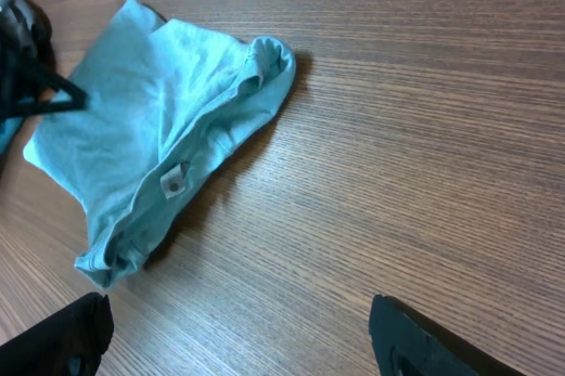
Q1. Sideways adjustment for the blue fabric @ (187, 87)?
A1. About 4.7 centimetres left, I think.

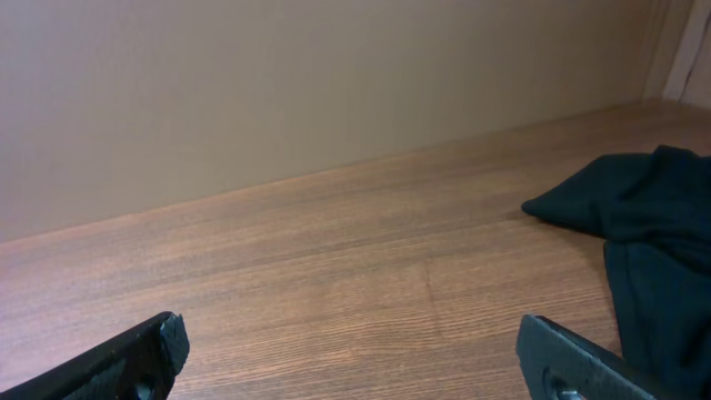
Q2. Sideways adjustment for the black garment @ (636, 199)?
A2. About 28.3 centimetres right, I think.

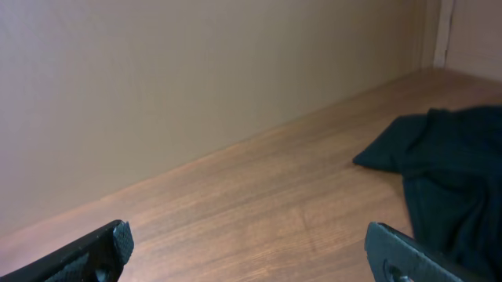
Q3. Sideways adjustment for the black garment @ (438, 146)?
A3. About 30.2 centimetres right, I think.

